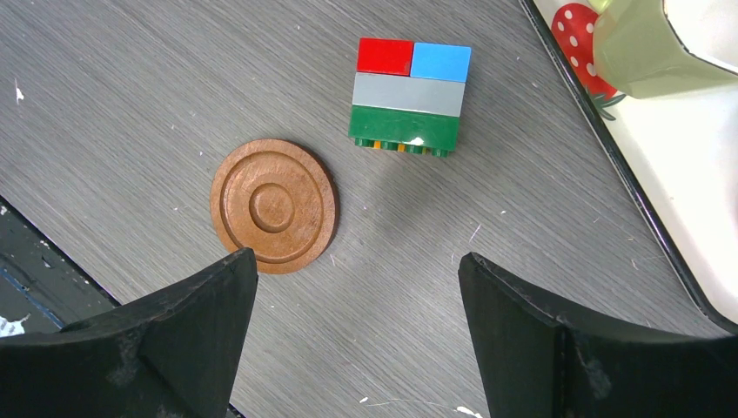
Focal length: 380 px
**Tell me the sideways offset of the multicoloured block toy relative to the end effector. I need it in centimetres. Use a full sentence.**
The off-center distance of the multicoloured block toy from the gripper centerline is 3.0 cm to the right.

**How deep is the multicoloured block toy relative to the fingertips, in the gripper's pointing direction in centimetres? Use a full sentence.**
Along the gripper's pointing direction, the multicoloured block toy lies ahead of the fingertips by 11.7 cm.

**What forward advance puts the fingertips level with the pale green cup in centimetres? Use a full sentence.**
Measured along the approach axis, the fingertips are short of the pale green cup by 6.8 cm.

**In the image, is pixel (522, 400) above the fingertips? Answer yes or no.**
No.

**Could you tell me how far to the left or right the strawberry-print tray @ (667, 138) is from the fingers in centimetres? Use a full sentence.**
Taken left-right from the claw, the strawberry-print tray is located 20.2 cm to the right.

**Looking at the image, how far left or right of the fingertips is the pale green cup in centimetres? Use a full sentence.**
The left-right offset of the pale green cup with respect to the end effector is 12.5 cm to the right.

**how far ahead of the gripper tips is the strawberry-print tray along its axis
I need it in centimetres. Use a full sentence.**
For the fingertips to be even with the strawberry-print tray, the arm must advance 11.1 cm.

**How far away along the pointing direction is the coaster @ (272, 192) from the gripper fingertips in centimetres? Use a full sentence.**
Looking down the gripper's axis, the fingertips are behind the coaster @ (272, 192) by 12.6 cm.

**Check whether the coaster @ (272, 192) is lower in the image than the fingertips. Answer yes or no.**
No.

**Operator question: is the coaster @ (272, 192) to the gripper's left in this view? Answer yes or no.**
Yes

